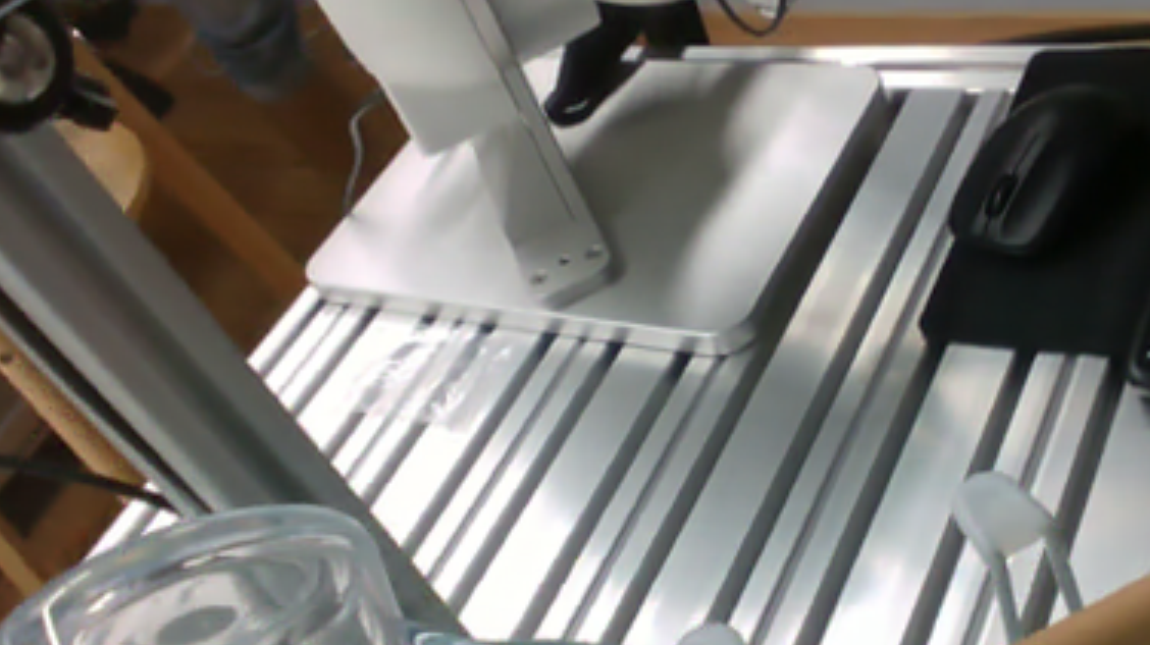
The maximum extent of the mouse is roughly 10 cm.
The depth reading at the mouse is 62 cm.
